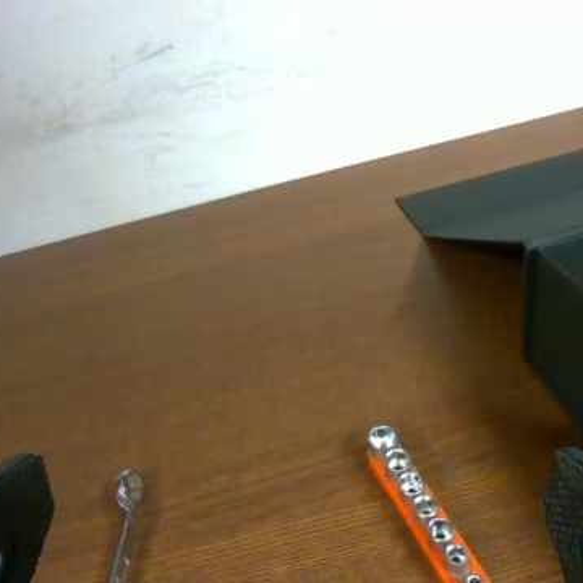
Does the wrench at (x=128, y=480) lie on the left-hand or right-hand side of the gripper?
Left

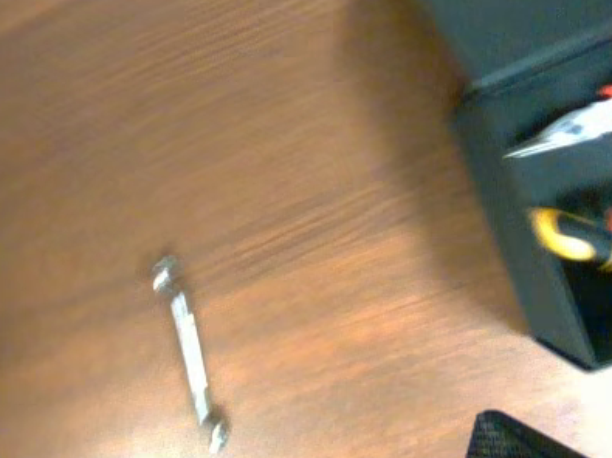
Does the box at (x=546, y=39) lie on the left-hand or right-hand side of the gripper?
Right

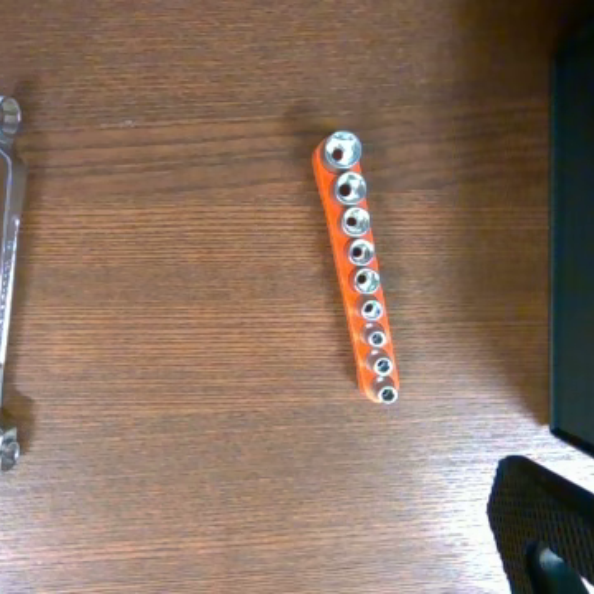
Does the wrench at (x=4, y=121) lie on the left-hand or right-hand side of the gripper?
Left

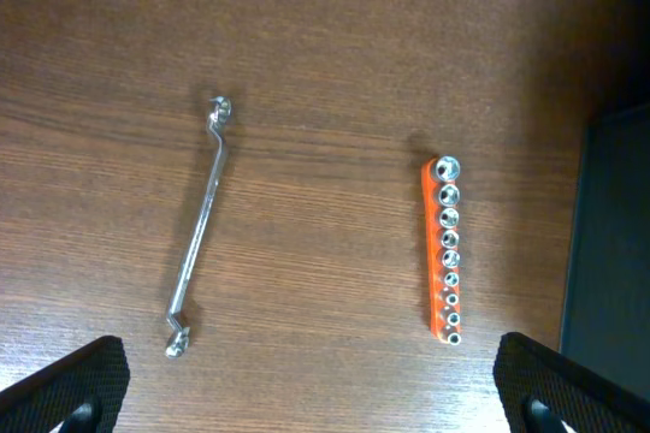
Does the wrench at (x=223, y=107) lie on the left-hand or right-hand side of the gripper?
Left

